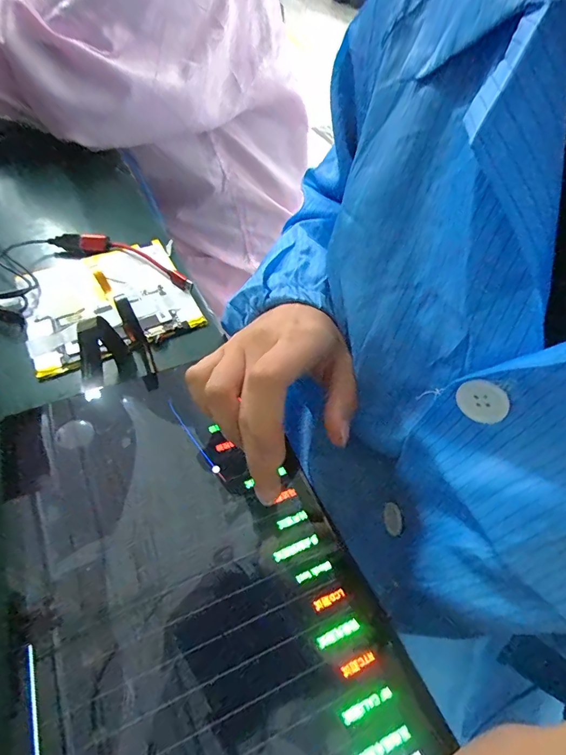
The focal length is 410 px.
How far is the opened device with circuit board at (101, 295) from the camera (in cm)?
34.3
